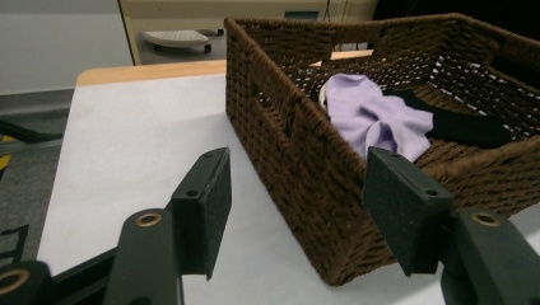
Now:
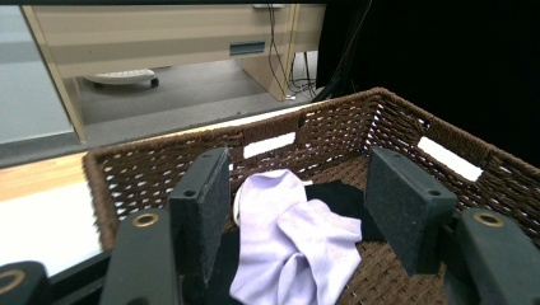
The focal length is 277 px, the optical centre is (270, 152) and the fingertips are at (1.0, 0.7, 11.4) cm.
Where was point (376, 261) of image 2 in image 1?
[442, 151]
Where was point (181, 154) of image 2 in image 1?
[287, 38]
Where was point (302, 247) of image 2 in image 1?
[384, 119]
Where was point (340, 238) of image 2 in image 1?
[414, 124]
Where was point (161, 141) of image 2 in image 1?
[276, 21]
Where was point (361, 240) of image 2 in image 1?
[431, 132]
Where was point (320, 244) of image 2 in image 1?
[397, 124]
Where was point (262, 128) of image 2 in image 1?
[352, 31]
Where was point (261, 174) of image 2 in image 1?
[344, 75]
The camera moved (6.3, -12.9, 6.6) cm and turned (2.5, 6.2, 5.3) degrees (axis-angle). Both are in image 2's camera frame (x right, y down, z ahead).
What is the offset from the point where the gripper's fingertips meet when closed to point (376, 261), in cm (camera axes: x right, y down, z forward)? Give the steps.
Same point in image 1: (442, 151)
Lens distortion: small
With the camera's turn undone = (442, 151) rotated by (-2.5, -6.2, -5.3) degrees = (403, 149)
Parallax in y = 149 - 261 = -112 px
Pixels from centre = 149 - 152 = -3 px
Depth = (focal length · move down - pixels from centre · move ahead) / parallax = (277 · (-12.9) - (-3) · 6.6) / (-112) = (-3573.3 - (-19.8)) / (-112) = -3553.5 / (-112) = 31.7 cm
Right of the camera = (x - centre x) · depth / focal length = (376 - 270) · 31.7 / 277 = 12.1 cm
Down from the camera = (y - centre y) · depth / focal length = (261 - 152) · 31.7 / 277 = 12.5 cm
Offset = (right, down, depth) - fingertips = (12.1, 12.5, 31.7) - (1.0, 0.7, 11.4) = (11.1, 11.8, 20.3) cm
Between the fingers? no
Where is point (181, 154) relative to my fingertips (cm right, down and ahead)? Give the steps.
Same point in image 1: (287, 38)
Lens distortion: small
With the camera's turn undone = (287, 38) rotated by (-2.5, -6.2, -5.3) degrees = (247, 52)
Parallax in y = 52 - 154 = -102 px
Pixels from centre = 52 - 152 = -100 px
Depth = (focal length · move down - pixels from centre · move ahead) / parallax = (277 · (-12.9) - (-100) · 6.6) / (-102) = (-3573.3 - (-660)) / (-102) = -2913.3 / (-102) = 28.6 cm
Right of the camera = (x - centre x) · depth / focal length = (181 - 270) · 28.6 / 277 = -9.2 cm
Down from the camera = (y - centre y) · depth / focal length = (154 - 152) · 28.6 / 277 = 0.2 cm
Offset = (right, down, depth) - fingertips = (-9.2, 0.2, 28.6) - (1.0, 0.7, 11.4) = (-10.2, -0.5, 17.2) cm
Between the fingers? no
